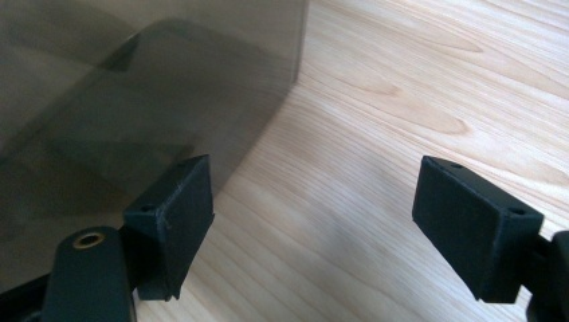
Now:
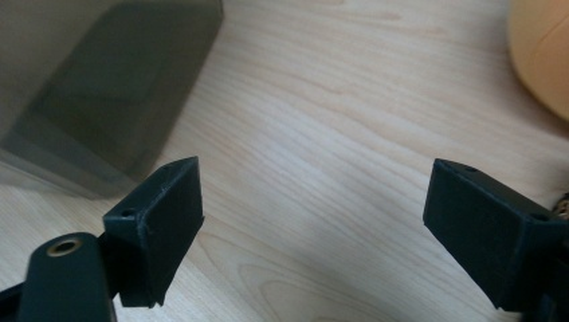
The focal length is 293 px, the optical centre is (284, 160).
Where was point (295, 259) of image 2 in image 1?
out of view
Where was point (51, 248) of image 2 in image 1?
on the gripper
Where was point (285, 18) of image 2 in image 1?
[369, 150]
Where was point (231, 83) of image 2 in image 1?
[278, 294]
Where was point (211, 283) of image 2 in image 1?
out of view
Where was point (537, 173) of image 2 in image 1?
out of view
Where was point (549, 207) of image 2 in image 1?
out of view
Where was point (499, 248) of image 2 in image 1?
on the gripper
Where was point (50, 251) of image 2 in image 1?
on the gripper
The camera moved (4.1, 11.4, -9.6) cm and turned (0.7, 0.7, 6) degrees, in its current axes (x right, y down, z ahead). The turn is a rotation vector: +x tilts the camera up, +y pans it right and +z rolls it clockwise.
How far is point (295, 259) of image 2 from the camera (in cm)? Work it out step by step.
In image 1: out of view, so can't triangulate
Estimated depth ≈ 15.1 cm
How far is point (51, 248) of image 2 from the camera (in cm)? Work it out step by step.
In image 1: it moves with the camera, so can't triangulate
Estimated depth ≈ 5.9 cm
